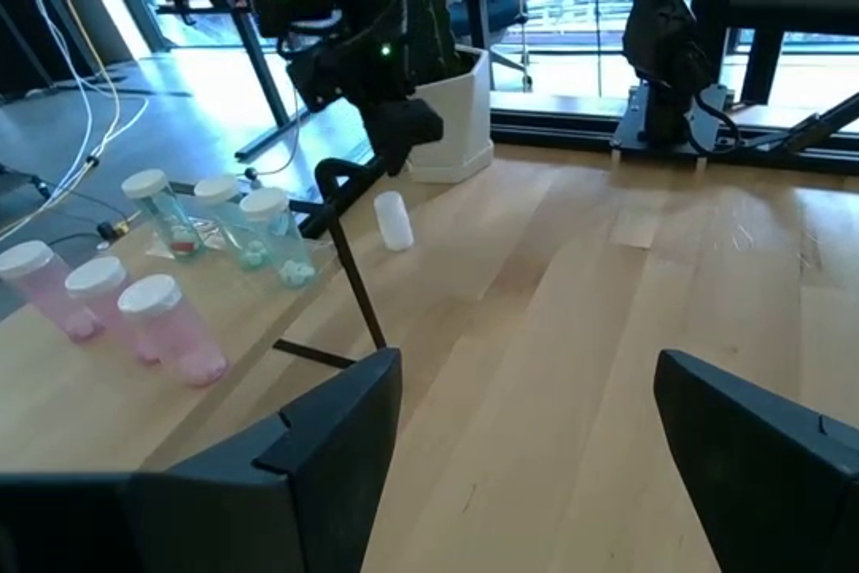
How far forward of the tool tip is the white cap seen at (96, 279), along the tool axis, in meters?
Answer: 0.151 m.
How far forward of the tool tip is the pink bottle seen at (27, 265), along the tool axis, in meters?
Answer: 0.178 m.
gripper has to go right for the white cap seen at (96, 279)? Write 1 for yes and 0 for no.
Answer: 0
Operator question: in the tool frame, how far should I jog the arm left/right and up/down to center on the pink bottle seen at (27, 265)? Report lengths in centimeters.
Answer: Left: 26.6 cm / down: 2.9 cm.
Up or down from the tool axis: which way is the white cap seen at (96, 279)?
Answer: Down.
